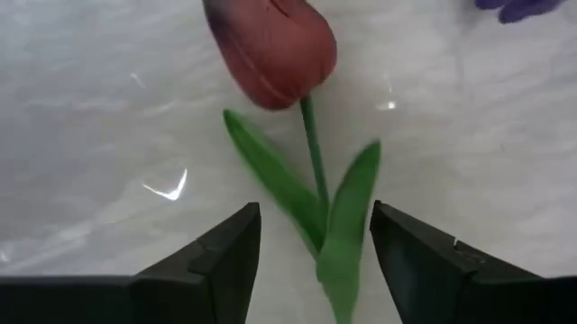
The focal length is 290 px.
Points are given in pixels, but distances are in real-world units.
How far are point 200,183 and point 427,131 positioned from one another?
10.6 centimetres

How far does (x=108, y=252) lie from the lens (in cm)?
15.8

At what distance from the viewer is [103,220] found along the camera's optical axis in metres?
0.15

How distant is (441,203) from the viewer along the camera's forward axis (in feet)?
0.44

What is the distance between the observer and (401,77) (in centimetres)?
11.9

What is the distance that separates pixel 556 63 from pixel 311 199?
0.11m

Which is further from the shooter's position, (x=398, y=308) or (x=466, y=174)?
(x=466, y=174)

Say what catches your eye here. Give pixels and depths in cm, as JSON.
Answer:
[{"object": "red tulip", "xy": [270, 45], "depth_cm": 8.4}]

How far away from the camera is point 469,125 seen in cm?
12.2

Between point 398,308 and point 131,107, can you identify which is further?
point 131,107

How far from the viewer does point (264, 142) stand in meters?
0.13

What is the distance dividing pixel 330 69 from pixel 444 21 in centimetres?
5.6

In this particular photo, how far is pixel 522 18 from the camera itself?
10.8 cm

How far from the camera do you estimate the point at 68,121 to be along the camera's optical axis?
0.14m

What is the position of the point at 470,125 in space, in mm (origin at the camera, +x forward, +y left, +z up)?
(122, -76, 17)

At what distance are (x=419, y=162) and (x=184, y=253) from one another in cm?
10.4

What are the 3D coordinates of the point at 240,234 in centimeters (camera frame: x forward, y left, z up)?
(7.8, 1.4, -1.9)

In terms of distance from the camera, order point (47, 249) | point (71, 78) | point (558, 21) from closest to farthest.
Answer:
point (558, 21) < point (71, 78) < point (47, 249)
